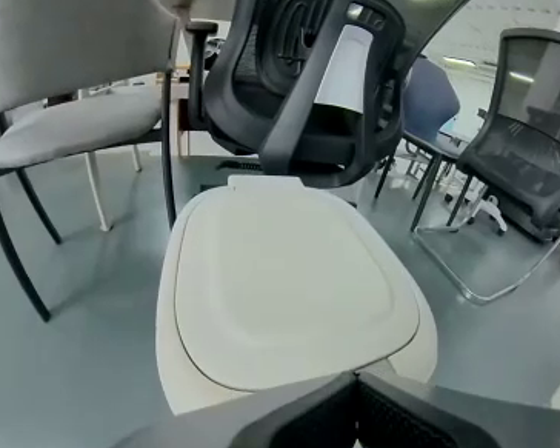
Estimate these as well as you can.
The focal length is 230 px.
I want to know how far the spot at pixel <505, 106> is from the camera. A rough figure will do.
Around 59 centimetres.
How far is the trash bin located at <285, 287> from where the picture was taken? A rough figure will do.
Around 17 centimetres.
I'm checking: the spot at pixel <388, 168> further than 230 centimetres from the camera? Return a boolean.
False
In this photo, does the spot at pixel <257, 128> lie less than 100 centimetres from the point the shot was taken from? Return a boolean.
True
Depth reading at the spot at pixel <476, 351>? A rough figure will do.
Around 49 centimetres.
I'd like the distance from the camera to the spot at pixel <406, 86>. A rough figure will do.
Around 98 centimetres.
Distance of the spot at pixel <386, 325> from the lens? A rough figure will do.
Around 14 centimetres.
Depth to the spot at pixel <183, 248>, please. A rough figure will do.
Around 20 centimetres.
